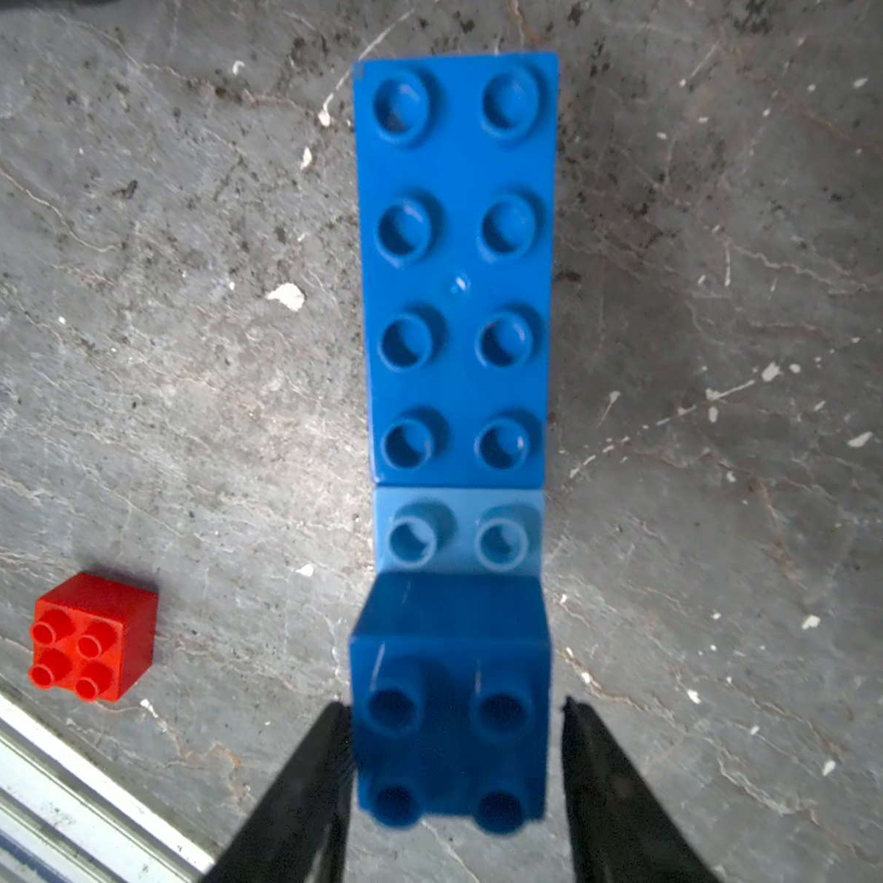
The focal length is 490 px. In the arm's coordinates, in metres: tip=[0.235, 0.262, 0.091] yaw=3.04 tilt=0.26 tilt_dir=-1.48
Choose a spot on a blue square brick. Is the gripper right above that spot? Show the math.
Blue square brick: pixel (448, 733)
Where the gripper would land: (468, 724)
Offset right in the image ≈ -0.003 m
Offset up in the image ≈ 0.009 m
Image right, in the arm's axes = (cos(yaw), sin(yaw)) = (cos(3.04), sin(3.04)) = (-0.995, 0.101)
Image up, in the arm's axes = (-sin(yaw), cos(yaw)) = (-0.101, -0.995)
Move = offset right * image right + offset up * image up = -0.003 * (-0.995, 0.101) + 0.009 * (-0.101, -0.995) = (0.002, -0.009) m
Target = tip + move = (0.235, 0.262) + (0.002, -0.009) = (0.237, 0.253) m
Length of the move = sqrt(0.002^2 + (-0.009)^2) = 0.009 m
Lined up (within 0.02 m)? 0.009 < 0.02, so yes
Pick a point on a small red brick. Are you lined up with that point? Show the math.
Small red brick: pixel (95, 638)
Where the gripper would land: (468, 724)
Offset right in the image ≈ -0.128 m
Offset up in the image ≈ -0.027 m (measured in the arm's xy plane; from this camera angle, the point appears above the landing spot)
Image right, in the arm's axes = (cos(yaw), sin(yaw)) = (cos(3.04), sin(3.04)) = (-0.995, 0.101)
Image up, in the arm's axes = (-sin(yaw), cos(yaw)) = (-0.101, -0.995)
Move = offset right * image right + offset up * image up = -0.128 * (-0.995, 0.101) + (-0.027) * (-0.101, -0.995) = (0.130, 0.014) m
Target = tip + move = (0.235, 0.262) + (0.130, 0.014) = (0.365, 0.276) m
Length of the move = sqrt(0.130^2 + 0.014^2) = 0.131 m
Lined up (within 0.02 m)? 0.131 >= 0.02, so no
